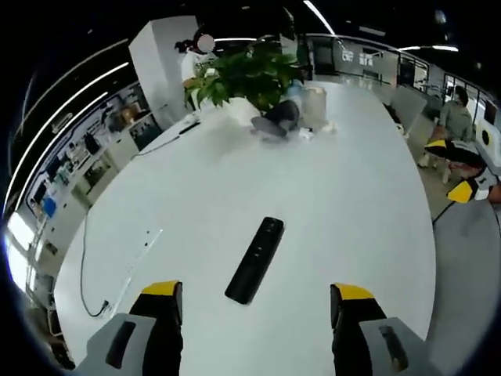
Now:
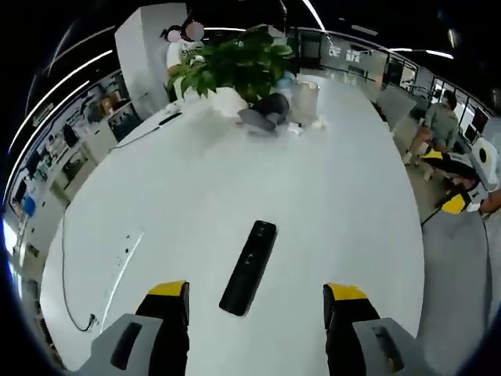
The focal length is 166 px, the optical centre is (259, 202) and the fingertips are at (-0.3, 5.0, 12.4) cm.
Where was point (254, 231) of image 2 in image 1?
[263, 227]
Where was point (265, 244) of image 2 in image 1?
[273, 238]
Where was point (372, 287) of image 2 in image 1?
[379, 285]
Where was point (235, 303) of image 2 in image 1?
[241, 292]
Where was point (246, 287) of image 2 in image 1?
[252, 278]
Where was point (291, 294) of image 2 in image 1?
[296, 286]
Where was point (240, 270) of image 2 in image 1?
[248, 262]
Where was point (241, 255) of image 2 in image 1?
[249, 249]
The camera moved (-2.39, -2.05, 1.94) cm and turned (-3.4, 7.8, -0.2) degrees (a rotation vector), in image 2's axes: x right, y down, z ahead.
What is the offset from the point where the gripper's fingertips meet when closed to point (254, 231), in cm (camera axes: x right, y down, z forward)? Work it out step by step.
Match in image 1: (263, 227)
Lens distortion: small
Corrected for the turn = (263, 227) rotated by (3.4, -7.8, 0.2) degrees = (240, 217)
Shift in x = 240 - 254 = -14 px
Pixels from centre = 240 - 259 = -19 px
Depth = (focal length * move right - pixels from centre * move ahead) / shift = (166 * (-2.39) - (-19) * 1.94) / (-14) = (-396.74 - (-36.86)) / (-14) = -359.88 / (-14) = 25.7 cm
Right of the camera = (x - centre x) * depth / focal length = (254 - 259) * 25.7 / 166 = -0.8 cm
Down from the camera = (y - centre y) * depth / focal length = (231 - 202) * 25.7 / 166 = 4.5 cm
Offset = (right, down, depth) - fingertips = (-0.8, 4.5, 25.7) - (-0.3, 5.0, 12.4) = (-0.5, -0.5, 13.3) cm
Would the fingertips close on that exact spot? no
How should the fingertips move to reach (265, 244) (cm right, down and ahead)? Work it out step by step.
Match in image 1: (273, 238)
Lens distortion: small
Corrected for the turn = (273, 238) rotated by (3.4, -7.8, 0.2) degrees = (250, 228)
Shift in y = 228 - 244 = -16 px
Pixels from centre = 228 - 202 = 26 px
Depth = (focal length * move down - pixels from centre * move ahead) / shift = (166 * (-2.05) - 26 * 1.94) / (-16) = (-340.3 - 50.44) / (-16) = -390.74 / (-16) = 24.4 cm
Right of the camera = (x - centre x) * depth / focal length = (265 - 259) * 24.4 / 166 = 0.9 cm
Down from the camera = (y - centre y) * depth / focal length = (244 - 202) * 24.4 / 166 = 6.2 cm
Offset = (right, down, depth) - fingertips = (0.9, 6.2, 24.4) - (-0.3, 5.0, 12.4) = (1.2, 1.2, 12.0) cm
Would the fingertips close on that exact spot? no
